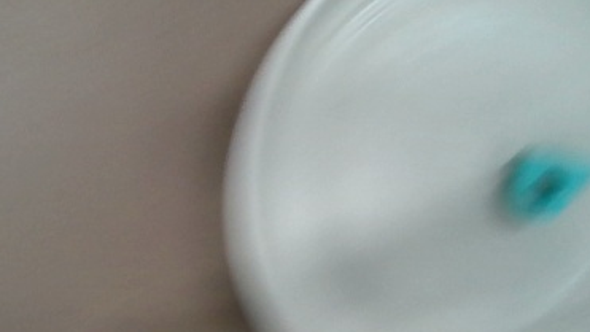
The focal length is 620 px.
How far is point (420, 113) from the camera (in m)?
0.23
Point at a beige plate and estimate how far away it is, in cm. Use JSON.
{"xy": [382, 84], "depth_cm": 22.4}
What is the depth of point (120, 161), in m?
0.23
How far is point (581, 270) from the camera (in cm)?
24.9
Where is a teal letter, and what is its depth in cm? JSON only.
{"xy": [546, 183], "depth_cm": 23.6}
